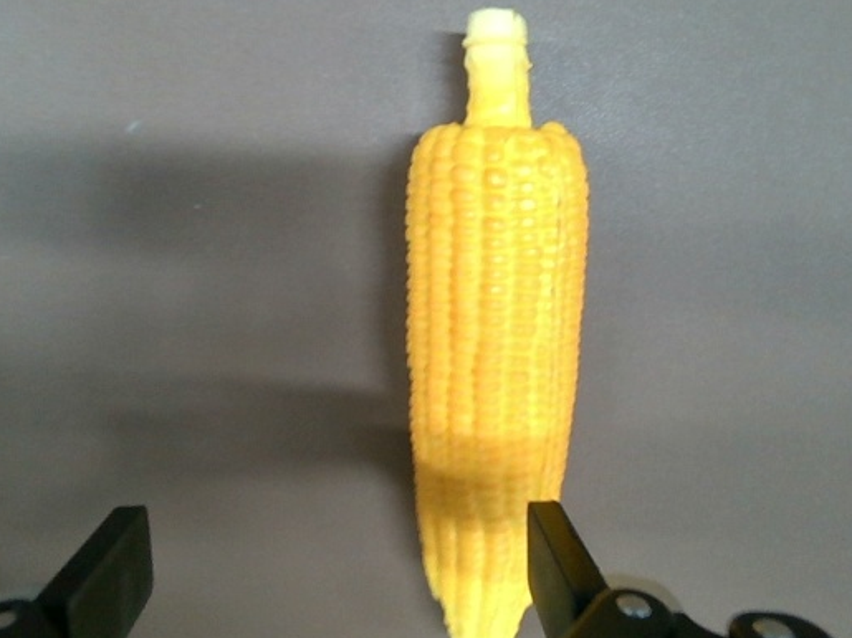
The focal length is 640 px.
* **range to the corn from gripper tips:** 5.6 cm.
